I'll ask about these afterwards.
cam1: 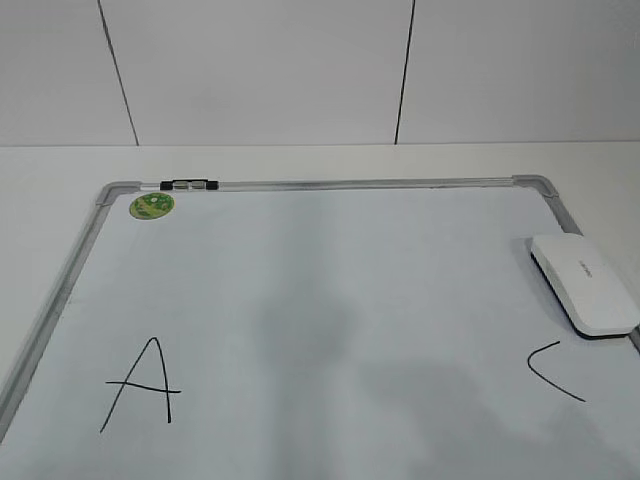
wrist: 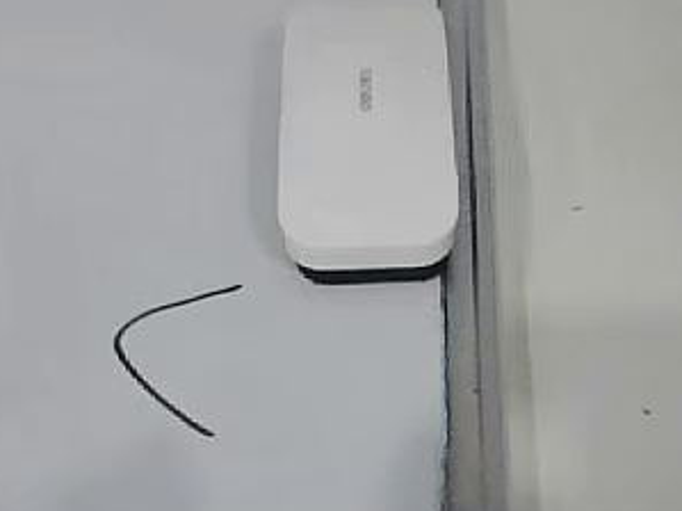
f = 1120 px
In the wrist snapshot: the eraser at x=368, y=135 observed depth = 391mm
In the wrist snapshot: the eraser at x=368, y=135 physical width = 61mm
